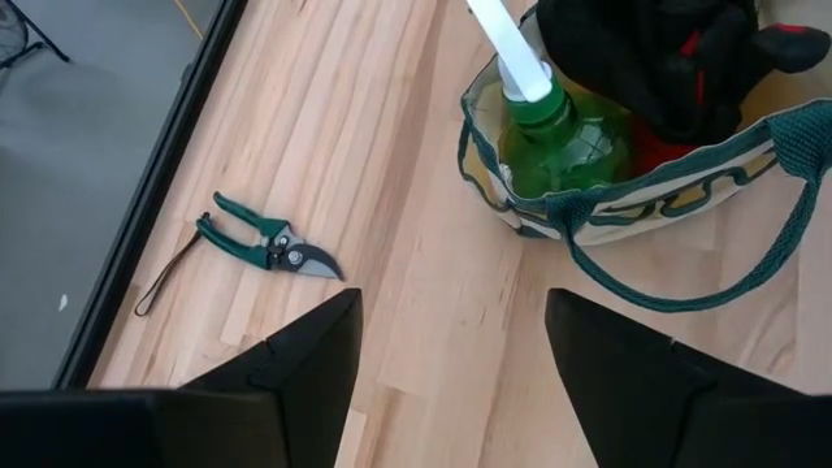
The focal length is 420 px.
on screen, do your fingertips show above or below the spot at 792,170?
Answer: Below.
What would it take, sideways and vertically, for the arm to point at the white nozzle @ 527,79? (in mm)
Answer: 41 mm to the right and 58 mm up.
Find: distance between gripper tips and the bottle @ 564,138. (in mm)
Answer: 178 mm.
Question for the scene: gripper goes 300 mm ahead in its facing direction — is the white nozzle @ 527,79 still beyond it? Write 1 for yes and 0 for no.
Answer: 0
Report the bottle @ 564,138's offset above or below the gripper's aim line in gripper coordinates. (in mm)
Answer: 26 mm up.
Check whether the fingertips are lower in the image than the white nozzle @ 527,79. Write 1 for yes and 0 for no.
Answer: 1.
